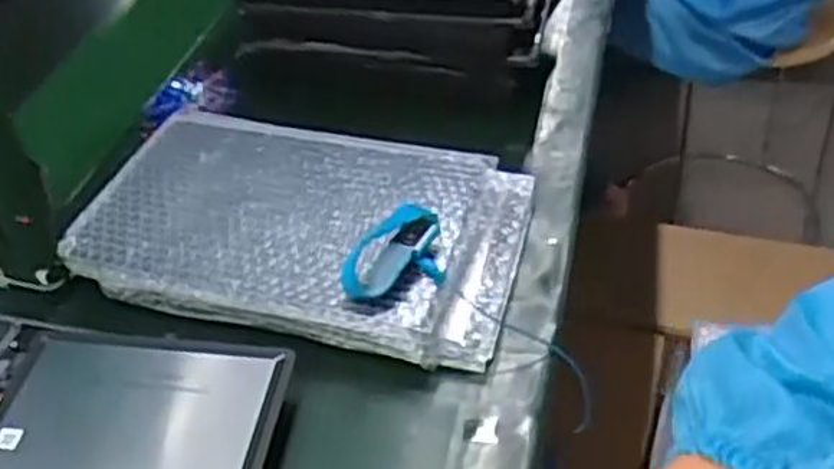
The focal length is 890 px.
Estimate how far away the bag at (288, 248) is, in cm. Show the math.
Edges: (80, 213), (508, 301)
True size ≈ 30.3 cm
Apparent size = √((508 − 80)² + (301 − 213)²) = 437 px
Depth = focal length × true size / apparent size = 890 × 30.3 / 437 = 61.7 cm
